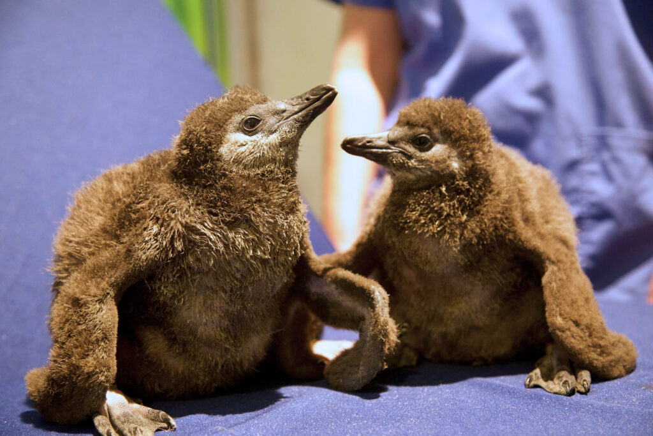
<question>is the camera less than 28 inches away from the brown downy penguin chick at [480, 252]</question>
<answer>yes</answer>
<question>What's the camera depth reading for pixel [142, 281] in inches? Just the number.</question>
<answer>19.8</answer>
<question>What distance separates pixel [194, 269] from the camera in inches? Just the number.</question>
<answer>19.4</answer>
